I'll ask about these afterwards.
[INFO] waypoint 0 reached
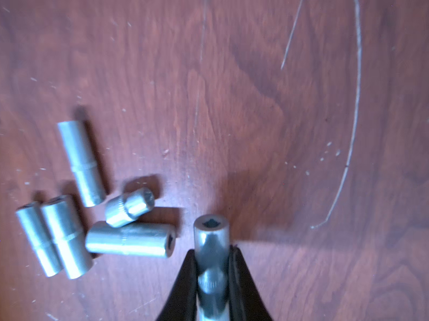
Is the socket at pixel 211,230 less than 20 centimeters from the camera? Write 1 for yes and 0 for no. 1
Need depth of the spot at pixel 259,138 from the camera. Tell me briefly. Looks like 8.8 centimeters.
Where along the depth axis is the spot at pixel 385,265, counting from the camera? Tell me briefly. Looks like 9.4 centimeters.
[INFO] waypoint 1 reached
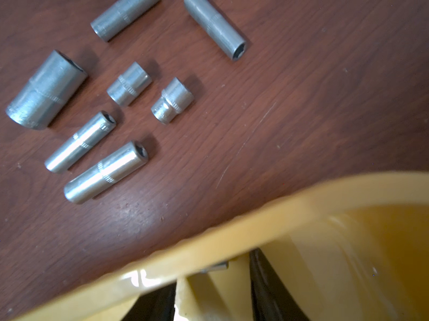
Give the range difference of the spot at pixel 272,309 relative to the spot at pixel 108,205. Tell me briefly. Around -4.8 centimeters, I think.
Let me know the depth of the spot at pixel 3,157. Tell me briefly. I'd say 12.1 centimeters.
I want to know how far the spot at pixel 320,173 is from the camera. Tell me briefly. Roughly 9.6 centimeters.
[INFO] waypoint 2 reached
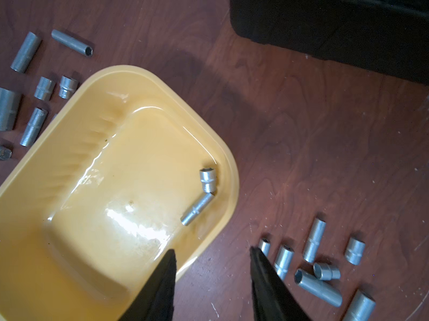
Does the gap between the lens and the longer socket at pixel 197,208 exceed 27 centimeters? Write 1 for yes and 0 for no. 0
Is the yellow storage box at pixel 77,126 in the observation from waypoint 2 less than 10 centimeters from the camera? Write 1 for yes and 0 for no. 0
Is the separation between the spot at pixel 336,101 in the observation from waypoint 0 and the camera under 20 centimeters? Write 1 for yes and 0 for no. 1
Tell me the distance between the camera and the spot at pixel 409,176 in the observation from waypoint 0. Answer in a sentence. The camera is 8.2 centimeters from the spot at pixel 409,176 in the observation from waypoint 0.
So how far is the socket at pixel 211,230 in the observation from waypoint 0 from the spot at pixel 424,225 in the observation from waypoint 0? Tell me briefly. roughly 10.3 centimeters
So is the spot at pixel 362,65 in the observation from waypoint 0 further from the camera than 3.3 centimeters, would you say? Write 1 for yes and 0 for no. 1
